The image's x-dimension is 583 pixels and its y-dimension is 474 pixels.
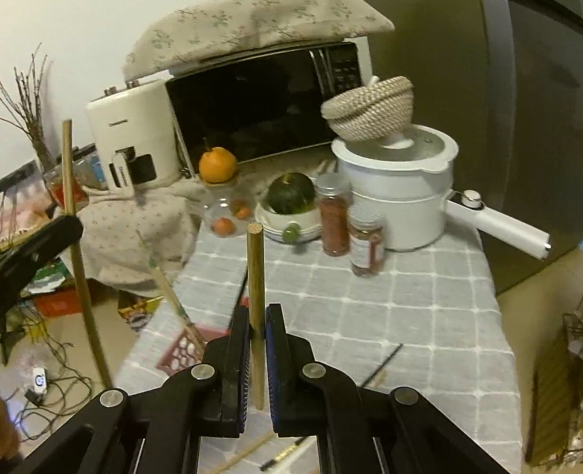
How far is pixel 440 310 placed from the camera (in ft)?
1.34

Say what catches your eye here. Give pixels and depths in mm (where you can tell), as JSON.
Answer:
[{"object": "checked tablecloth", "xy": [401, 313], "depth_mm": 422}, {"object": "round chopstick", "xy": [256, 299]}, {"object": "orange", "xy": [217, 165], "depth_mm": 565}]

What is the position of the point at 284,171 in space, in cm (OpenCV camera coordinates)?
(-1.7, -16.4, 72.9)

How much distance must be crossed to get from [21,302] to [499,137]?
5.169 ft

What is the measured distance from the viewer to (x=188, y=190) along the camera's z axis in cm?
71.9

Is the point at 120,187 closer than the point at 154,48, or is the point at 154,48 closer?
the point at 154,48

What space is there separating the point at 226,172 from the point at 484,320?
1.760 ft

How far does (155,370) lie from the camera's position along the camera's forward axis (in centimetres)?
39.3

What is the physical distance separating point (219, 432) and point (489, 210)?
0.50 meters

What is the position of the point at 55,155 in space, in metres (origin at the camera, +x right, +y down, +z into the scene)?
(-0.863, -0.310, 0.811)

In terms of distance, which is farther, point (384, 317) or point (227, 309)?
point (227, 309)

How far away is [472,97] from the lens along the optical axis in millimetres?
494

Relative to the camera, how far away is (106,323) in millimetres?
889

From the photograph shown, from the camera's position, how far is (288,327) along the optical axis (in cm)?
44.0

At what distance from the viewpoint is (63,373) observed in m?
0.70

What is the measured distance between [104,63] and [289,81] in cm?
64.2

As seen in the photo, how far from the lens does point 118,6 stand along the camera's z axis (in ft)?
1.98

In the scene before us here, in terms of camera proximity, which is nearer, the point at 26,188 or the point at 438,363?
the point at 438,363
